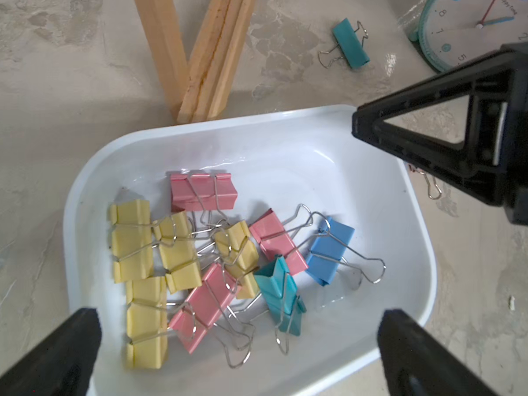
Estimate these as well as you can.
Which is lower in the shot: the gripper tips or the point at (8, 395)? the point at (8, 395)
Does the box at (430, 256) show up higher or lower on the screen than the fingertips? higher
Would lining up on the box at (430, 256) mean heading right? yes
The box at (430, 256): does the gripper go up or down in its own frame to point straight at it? down
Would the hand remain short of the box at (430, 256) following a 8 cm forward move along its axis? yes
